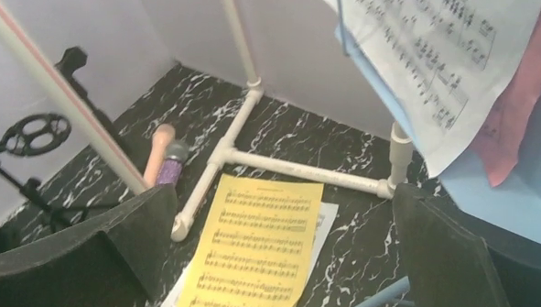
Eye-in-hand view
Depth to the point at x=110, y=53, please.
Approximately 99.2 cm.

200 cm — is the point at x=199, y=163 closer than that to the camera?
yes

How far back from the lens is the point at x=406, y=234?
13.2 cm or so.

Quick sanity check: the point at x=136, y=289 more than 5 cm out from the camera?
yes

